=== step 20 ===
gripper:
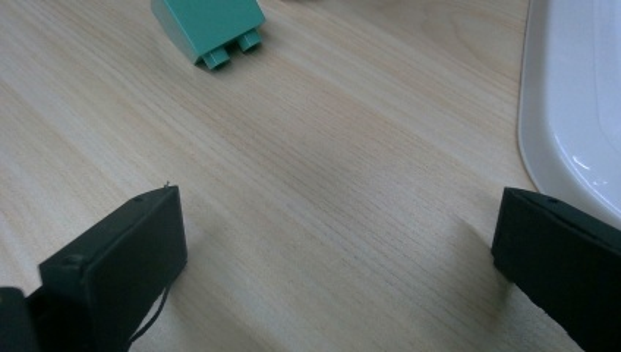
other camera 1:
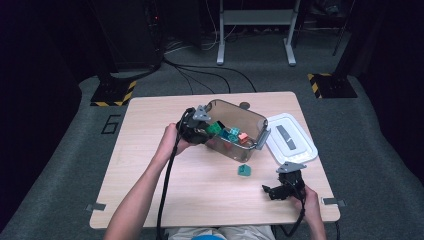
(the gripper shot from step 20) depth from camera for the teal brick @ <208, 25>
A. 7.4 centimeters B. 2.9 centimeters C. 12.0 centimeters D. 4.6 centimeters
C

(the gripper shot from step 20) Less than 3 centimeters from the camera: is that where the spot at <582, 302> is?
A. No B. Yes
A

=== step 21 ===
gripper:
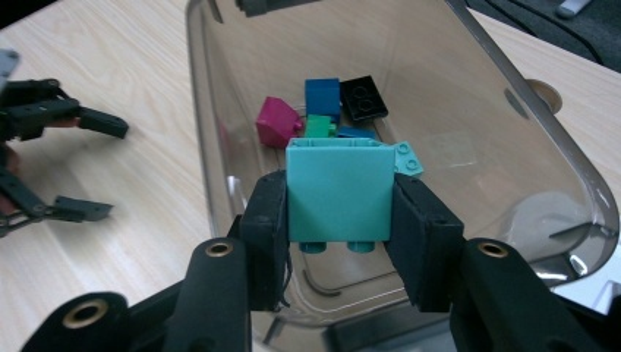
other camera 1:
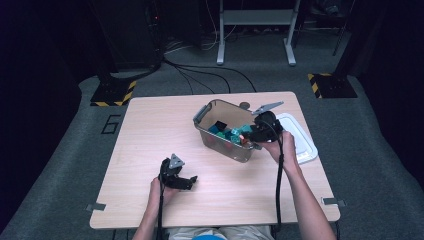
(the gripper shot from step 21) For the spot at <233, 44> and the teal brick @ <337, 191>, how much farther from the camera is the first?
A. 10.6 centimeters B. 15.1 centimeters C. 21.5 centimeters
B

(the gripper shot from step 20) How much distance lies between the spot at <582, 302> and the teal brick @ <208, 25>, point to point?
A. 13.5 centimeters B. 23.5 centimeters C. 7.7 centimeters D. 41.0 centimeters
A

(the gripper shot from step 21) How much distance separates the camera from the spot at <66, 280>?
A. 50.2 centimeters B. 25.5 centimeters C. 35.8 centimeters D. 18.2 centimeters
B

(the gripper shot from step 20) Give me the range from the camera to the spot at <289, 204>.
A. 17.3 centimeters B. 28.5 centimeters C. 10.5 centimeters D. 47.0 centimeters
C

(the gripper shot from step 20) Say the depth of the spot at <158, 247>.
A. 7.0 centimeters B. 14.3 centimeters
A

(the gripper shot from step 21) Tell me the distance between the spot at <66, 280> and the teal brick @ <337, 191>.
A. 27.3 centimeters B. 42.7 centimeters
A

